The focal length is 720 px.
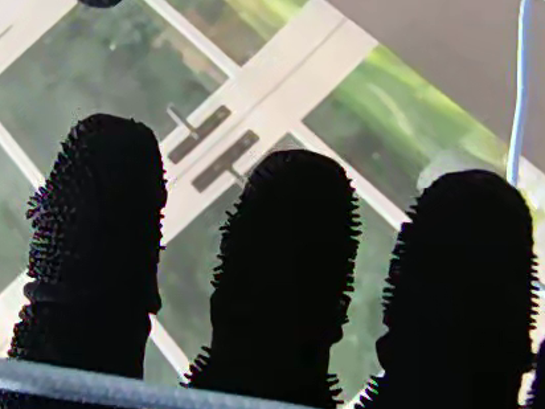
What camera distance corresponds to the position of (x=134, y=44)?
2.321ft

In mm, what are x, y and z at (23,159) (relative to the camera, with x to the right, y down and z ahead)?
(-242, -43, 679)

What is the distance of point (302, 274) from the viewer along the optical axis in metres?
0.102

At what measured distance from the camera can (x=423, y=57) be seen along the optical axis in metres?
0.539

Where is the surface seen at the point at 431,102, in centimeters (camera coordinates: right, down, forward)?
(12.5, -8.0, 60.2)

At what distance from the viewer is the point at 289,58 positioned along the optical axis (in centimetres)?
65.9

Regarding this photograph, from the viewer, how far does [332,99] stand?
63.2 cm

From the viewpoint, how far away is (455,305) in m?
0.099

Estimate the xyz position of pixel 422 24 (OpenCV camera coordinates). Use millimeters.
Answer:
(98, -119, 502)

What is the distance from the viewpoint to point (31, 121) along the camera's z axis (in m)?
0.695

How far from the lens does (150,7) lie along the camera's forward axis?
718 millimetres

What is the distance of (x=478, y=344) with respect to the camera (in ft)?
0.318
